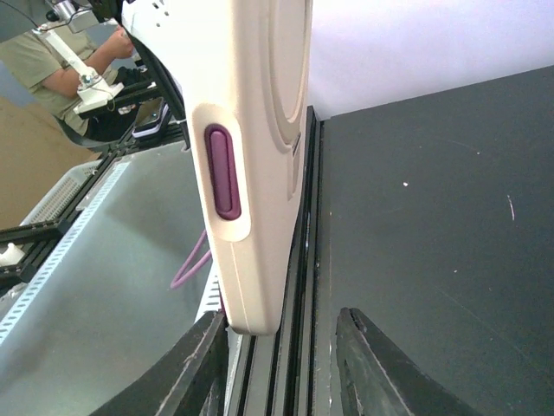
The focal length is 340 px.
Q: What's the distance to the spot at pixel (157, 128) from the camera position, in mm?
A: 888 mm
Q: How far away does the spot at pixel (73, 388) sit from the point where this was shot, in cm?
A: 41.2 cm
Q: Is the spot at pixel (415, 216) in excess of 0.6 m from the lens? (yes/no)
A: No
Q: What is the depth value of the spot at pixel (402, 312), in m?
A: 0.350 m
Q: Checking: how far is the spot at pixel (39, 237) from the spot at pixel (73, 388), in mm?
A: 407 mm
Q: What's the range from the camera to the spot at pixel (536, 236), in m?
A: 0.362 m
